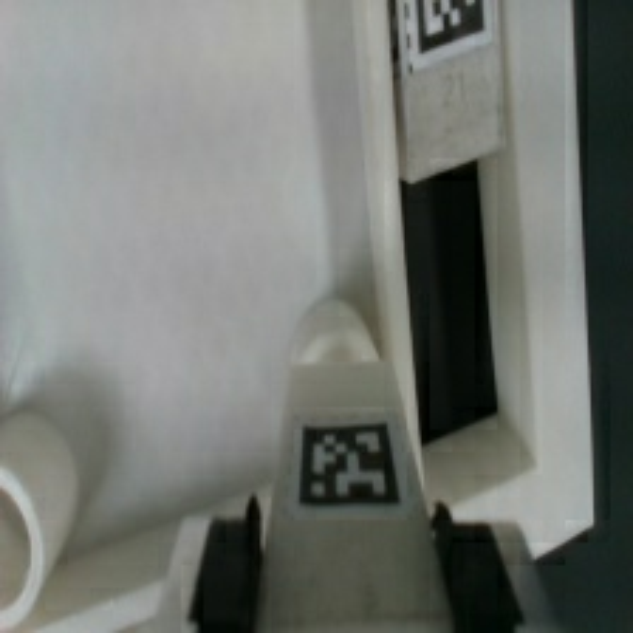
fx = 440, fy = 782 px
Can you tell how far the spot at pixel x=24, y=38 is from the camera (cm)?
14.5 cm from the camera.
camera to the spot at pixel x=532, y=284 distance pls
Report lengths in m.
Somewhere near 0.142 m.
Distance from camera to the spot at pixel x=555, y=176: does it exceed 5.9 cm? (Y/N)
Y
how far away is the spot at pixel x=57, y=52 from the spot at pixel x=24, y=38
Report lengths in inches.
Approximately 0.4 in.
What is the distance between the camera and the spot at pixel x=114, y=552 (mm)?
165 mm.
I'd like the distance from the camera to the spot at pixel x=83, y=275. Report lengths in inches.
Depth: 6.2 in.
